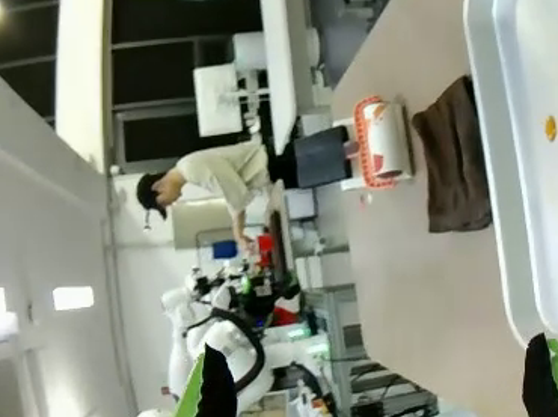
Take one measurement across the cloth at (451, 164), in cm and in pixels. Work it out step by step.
Physical size ≈ 16.0 cm
Edges: (440, 95), (463, 230)
Size in the image = √((463 - 440)² + (230 - 95)²) = 137 px
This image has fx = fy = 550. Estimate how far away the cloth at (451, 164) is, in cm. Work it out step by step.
Distance from the camera = focal length · physical size / size in the image = 550 · 16.0 / 137 = 64.2 cm
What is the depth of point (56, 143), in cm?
399.8
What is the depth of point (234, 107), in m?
5.212
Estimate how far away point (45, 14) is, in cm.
489.4
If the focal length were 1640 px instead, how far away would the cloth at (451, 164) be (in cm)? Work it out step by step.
Distance from the camera = focal length · physical size / size in the image = 1640 · 16.0 / 137 = 191.5 cm
